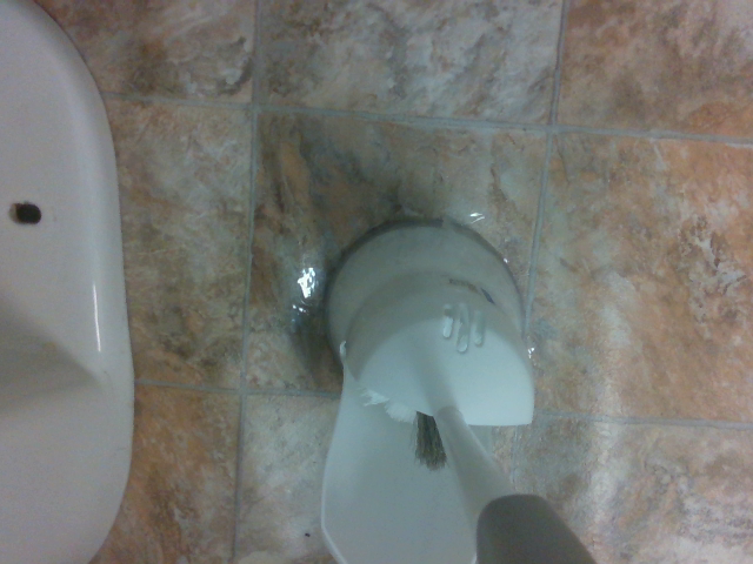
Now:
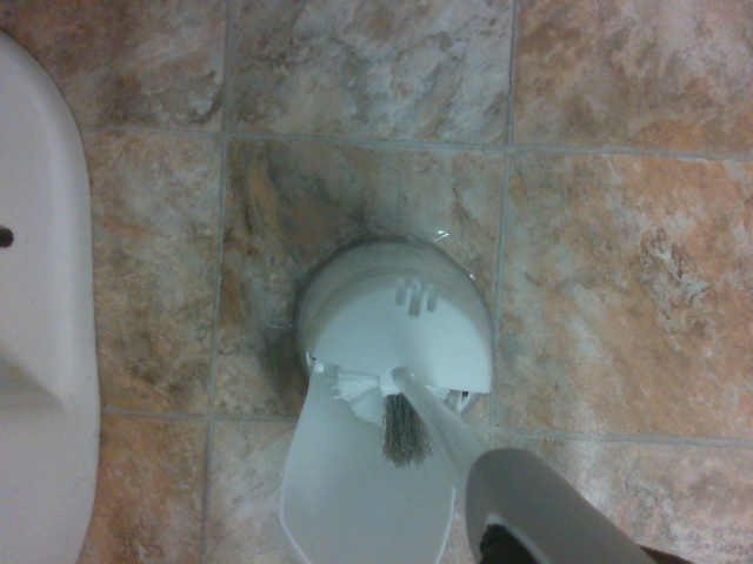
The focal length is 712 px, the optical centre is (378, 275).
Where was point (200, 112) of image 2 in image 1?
[229, 82]
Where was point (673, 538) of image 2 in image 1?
[685, 512]
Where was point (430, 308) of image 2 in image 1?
[477, 342]
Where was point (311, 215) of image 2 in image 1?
[344, 194]
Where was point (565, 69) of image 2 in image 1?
[617, 46]
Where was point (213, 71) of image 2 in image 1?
[243, 37]
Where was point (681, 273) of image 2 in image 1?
[718, 261]
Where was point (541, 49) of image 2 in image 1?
[593, 23]
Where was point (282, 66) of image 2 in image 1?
[316, 34]
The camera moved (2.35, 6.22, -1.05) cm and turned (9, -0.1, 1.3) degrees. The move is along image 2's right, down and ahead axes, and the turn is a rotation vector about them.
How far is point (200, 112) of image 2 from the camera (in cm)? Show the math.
Same point in image 1: (229, 82)
Lens distortion: small
Corrected for the turn = (229, 82) rotated by (-9, 0.1, -1.3) degrees = (232, 201)
Disparity in y = 201 − 112 = 89 px
Pixels from centre = 201 − 275 = -74 px
Depth = (focal length × move down − pixels from centre × move ahead) ÷ disparity = (712 × 6.22 − (-74) × (-1.05)) ÷ 89 = (4428.64 − 77.7) ÷ 89 = 4350.94 ÷ 89 = 48.9 cm
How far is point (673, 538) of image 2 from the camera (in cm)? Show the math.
Same point in image 1: (685, 512)
Lens distortion: small
Corrected for the turn = (685, 512) rotated by (-9, 0.1, -1.3) degrees = (714, 637)
Disparity in y = 637 − 538 = 99 px
Pixels from centre = 637 − 275 = 362 px
Depth = (focal length × move down − pixels from centre × move ahead) ÷ disparity = (712 × 6.22 − 362 × (-1.05)) ÷ 99 = (4428.64 − (-380.1)) ÷ 99 = 4808.74 ÷ 99 = 48.6 cm
